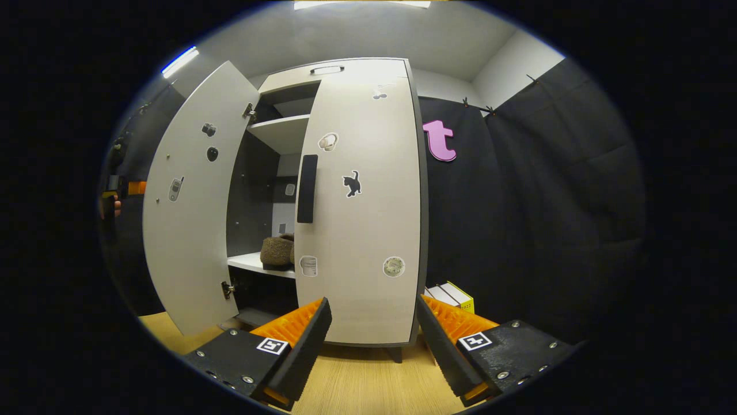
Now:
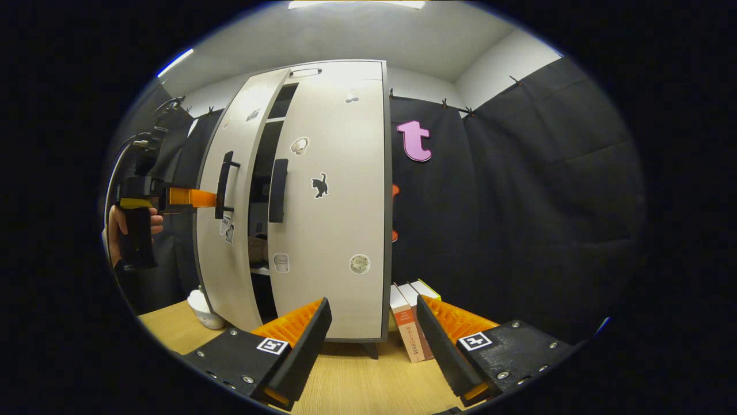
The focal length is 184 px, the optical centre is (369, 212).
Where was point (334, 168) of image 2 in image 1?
[366, 165]
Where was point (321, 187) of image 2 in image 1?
[353, 185]
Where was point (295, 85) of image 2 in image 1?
[317, 82]
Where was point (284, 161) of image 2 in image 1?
[313, 157]
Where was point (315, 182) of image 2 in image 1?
[347, 180]
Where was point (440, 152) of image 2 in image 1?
[464, 152]
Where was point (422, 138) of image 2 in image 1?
[446, 138]
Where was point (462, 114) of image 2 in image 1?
[483, 113]
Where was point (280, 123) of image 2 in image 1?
[304, 120]
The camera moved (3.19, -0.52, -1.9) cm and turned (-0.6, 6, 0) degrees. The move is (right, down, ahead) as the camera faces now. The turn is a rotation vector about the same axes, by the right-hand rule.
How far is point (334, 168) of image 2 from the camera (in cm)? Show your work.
In image 1: (366, 165)
Lens distortion: too large to triangulate
Estimated depth ≈ 38.7 cm
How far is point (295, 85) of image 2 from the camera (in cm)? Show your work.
In image 1: (317, 82)
Lens distortion: too large to triangulate
Estimated depth ≈ 43.2 cm
